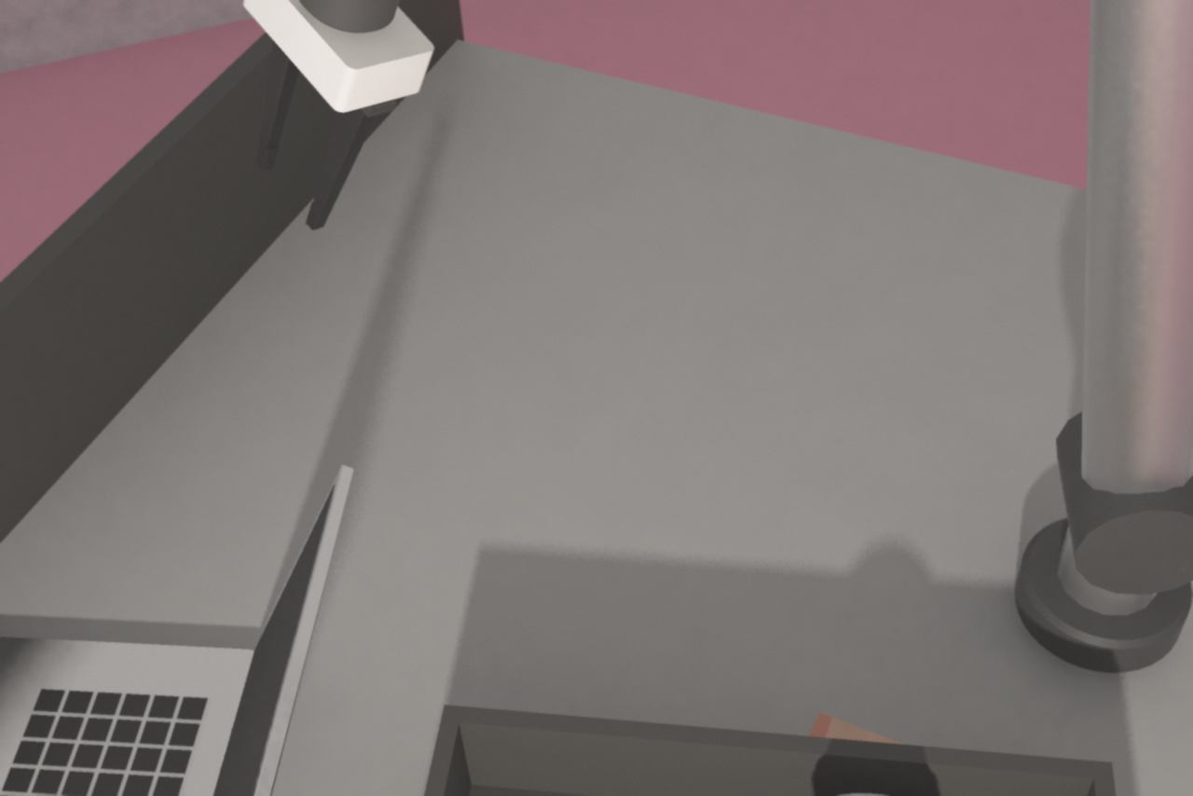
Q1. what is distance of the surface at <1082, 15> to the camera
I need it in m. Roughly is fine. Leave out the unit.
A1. 3.1

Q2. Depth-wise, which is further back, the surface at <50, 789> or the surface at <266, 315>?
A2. surface at <266, 315>

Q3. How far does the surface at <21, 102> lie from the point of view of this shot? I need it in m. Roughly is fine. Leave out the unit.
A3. 3.1

